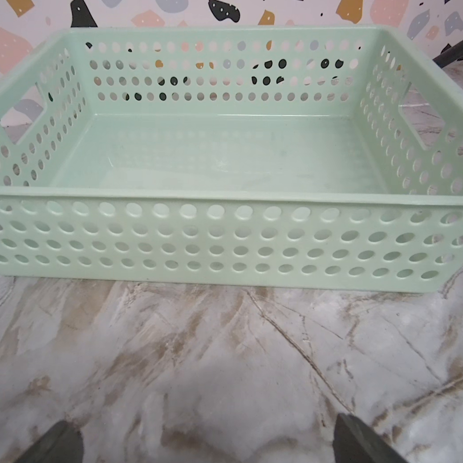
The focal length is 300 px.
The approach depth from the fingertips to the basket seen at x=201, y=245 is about 97 millimeters.
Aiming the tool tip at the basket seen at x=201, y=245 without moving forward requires 4 millimeters left and 18 millimeters up.
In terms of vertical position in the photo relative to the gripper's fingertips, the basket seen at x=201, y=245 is further up.
